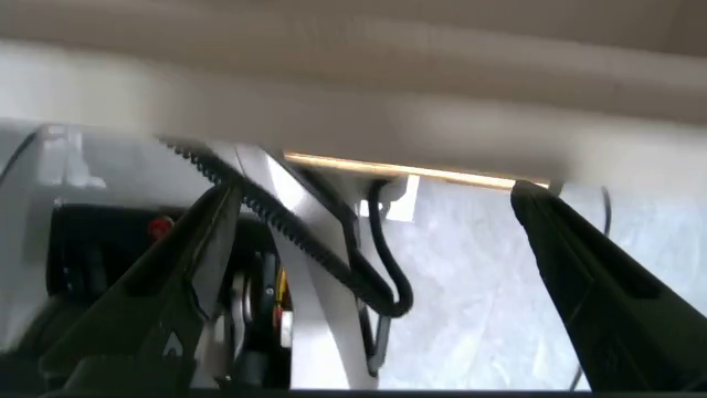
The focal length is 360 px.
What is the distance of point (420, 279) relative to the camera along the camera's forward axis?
0.732 meters

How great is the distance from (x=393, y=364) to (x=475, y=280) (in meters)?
0.280

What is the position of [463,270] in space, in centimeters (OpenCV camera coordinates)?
(22.5, 14.2, 72.1)

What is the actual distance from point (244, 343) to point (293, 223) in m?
0.242

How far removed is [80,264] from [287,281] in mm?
281

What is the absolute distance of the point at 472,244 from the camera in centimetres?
69.8

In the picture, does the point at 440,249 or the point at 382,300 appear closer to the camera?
the point at 382,300

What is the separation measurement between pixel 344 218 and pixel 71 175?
0.332 meters

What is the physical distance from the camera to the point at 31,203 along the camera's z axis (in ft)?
1.453

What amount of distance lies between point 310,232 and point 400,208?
28.0cm

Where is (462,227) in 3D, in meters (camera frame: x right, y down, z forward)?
(0.212, 0.053, 0.685)

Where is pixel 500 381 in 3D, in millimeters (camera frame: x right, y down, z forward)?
(350, 425, 833)

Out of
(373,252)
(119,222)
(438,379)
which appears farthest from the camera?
(438,379)

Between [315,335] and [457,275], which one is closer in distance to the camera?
[315,335]

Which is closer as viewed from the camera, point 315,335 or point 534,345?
point 315,335

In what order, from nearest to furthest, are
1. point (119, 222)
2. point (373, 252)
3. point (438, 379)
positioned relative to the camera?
point (119, 222)
point (373, 252)
point (438, 379)

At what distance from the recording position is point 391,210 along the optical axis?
674mm

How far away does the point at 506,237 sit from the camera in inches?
27.15

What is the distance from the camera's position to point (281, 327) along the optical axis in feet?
1.730

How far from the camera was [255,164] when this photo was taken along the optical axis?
1.326ft

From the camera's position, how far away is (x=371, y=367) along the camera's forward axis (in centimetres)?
51.6

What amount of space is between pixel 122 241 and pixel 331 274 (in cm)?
27.2

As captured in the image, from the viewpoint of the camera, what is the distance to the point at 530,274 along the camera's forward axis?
2.349 feet
